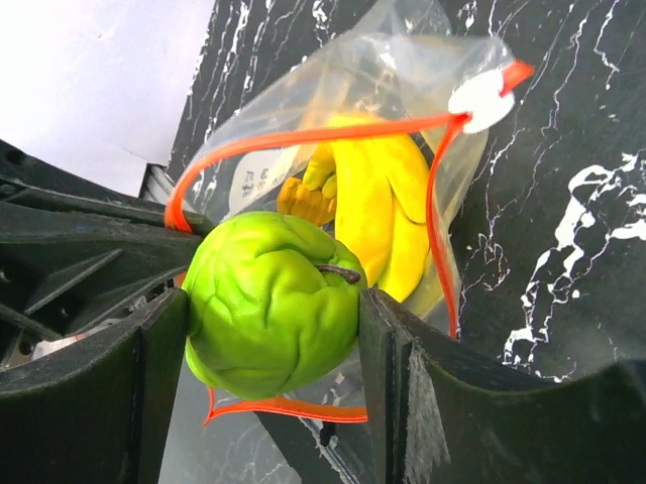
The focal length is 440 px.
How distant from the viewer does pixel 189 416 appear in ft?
1.89

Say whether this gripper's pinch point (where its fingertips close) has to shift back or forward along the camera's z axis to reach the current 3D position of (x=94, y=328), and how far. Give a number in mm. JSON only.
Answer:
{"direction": "forward", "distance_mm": 40}

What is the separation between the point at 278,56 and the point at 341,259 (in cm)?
41.5

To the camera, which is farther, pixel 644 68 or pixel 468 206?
pixel 468 206

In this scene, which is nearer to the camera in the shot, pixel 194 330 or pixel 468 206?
pixel 194 330

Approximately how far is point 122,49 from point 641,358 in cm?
68.9

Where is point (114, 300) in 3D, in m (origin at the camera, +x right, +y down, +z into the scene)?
(-0.090, 0.026, 0.184)

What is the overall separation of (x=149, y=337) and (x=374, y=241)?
181 millimetres

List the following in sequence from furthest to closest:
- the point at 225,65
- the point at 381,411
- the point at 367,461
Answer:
1. the point at 225,65
2. the point at 367,461
3. the point at 381,411

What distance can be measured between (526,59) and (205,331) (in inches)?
10.80

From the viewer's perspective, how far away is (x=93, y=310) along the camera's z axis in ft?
0.61

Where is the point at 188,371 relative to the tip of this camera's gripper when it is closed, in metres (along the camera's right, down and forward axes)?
(-0.168, 0.159, 0.439)

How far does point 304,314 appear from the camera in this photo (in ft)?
0.43

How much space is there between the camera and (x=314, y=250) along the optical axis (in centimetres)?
14.5

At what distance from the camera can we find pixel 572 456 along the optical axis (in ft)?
0.16

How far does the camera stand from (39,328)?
6.81 inches

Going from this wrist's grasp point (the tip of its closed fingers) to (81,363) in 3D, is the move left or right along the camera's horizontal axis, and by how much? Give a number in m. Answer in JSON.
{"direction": "left", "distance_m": 0.028}

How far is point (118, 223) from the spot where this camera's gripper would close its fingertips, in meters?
0.07

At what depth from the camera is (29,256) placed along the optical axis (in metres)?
0.16

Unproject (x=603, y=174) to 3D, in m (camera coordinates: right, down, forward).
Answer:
(0.158, -0.038, 0.255)

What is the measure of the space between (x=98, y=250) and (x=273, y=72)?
1.291 feet

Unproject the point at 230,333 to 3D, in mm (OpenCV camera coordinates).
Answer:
(-28, 27, 130)

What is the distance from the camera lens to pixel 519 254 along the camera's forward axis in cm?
28.5

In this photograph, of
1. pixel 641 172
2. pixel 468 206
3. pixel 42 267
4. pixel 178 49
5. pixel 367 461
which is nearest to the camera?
pixel 42 267

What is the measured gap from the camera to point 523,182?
0.942ft

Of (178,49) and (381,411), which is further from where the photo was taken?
(178,49)

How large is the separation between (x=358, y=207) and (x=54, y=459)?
220 millimetres
